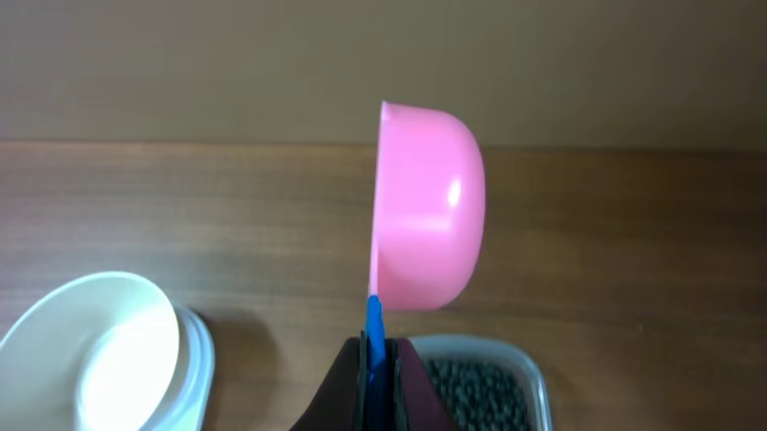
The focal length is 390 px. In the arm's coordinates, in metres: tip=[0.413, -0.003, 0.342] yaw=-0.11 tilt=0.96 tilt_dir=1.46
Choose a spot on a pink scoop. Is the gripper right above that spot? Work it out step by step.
Pink scoop: at (429, 175)
Where the gripper would land: (380, 421)
Offset right in the image ≈ 0.014 m
Offset up in the image ≈ 0.047 m
Image right, in the arm's axes = (cos(yaw), sin(yaw)) = (cos(-0.11), sin(-0.11)) = (0.994, -0.110)
Image up, in the arm's axes = (-sin(yaw), cos(yaw)) = (0.110, 0.994)
Move = offset right · image right + offset up · image up = 0.014 · (0.994, -0.110) + 0.047 · (0.110, 0.994) = (0.019, 0.045) m
New position = tip + move = (0.413, -0.003) + (0.019, 0.045) = (0.432, 0.042) m
Distance to move = √(0.019² + 0.045²) = 0.049 m
Lined up (within 0.02 m)? 0.049 ≥ 0.02, so no
